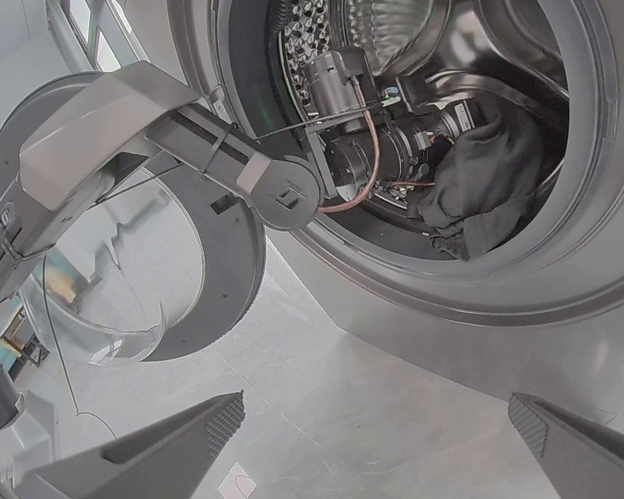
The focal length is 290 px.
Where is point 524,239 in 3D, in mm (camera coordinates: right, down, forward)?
(142, -7, 159)

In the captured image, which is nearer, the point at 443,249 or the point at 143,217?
the point at 443,249

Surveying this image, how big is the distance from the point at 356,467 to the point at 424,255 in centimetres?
41.2

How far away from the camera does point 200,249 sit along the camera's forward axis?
382 mm

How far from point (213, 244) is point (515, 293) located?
0.35m

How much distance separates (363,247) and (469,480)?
1.294 ft

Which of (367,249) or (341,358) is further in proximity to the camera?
(341,358)

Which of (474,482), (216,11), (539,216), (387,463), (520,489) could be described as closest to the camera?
(539,216)

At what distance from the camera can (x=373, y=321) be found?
0.46m

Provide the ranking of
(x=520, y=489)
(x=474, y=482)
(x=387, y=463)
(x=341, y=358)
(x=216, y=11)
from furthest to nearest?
1. (x=341, y=358)
2. (x=387, y=463)
3. (x=474, y=482)
4. (x=520, y=489)
5. (x=216, y=11)

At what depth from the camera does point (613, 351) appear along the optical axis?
147 mm

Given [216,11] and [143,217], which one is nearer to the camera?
[216,11]

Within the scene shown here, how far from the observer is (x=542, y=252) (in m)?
0.15

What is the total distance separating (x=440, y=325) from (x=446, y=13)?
1.381 feet

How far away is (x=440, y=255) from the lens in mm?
252

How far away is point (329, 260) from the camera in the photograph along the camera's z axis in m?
0.40

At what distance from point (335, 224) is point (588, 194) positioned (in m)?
0.25

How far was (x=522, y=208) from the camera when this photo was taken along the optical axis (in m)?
0.19

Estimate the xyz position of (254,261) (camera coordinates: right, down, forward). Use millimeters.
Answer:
(-80, 16, 402)

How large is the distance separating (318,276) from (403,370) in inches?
10.09

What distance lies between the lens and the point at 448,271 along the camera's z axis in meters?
0.24

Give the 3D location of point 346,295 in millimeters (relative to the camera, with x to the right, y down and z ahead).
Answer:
(54, 75, 455)

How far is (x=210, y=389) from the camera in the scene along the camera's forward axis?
74.4cm
